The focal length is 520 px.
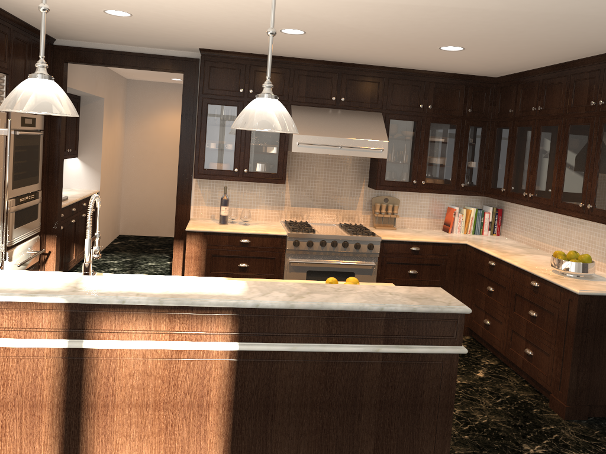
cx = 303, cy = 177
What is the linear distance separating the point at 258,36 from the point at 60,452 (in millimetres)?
3142

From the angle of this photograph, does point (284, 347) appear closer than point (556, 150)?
Yes

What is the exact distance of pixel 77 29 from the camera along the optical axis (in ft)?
14.8

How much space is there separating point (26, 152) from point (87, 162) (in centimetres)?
260

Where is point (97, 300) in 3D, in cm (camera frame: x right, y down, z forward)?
(-82, 49, 209)

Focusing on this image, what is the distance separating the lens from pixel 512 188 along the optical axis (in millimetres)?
5036

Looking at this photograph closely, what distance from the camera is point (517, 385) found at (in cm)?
408

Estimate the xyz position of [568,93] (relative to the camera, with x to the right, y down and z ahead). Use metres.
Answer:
(2.18, -0.69, 4.28)

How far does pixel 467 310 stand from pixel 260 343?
3.02 feet

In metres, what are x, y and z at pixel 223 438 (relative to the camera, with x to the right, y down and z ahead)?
(-0.34, 1.12, 2.23)

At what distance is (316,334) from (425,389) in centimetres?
57

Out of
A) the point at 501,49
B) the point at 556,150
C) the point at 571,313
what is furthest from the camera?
the point at 556,150

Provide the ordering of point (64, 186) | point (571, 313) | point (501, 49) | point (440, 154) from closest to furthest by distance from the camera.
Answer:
point (571, 313) → point (501, 49) → point (440, 154) → point (64, 186)

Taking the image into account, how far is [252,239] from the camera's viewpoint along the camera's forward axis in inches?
193

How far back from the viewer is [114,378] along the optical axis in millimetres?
2149

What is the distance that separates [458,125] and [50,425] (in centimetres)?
451

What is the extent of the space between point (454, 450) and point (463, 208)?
123 inches

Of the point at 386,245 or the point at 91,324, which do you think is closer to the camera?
the point at 91,324

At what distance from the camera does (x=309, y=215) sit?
5.58 meters

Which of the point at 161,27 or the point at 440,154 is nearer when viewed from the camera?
the point at 161,27

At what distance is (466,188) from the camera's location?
5494mm

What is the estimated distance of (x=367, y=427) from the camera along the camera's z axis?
233 centimetres

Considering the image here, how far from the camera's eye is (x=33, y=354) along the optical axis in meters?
2.09
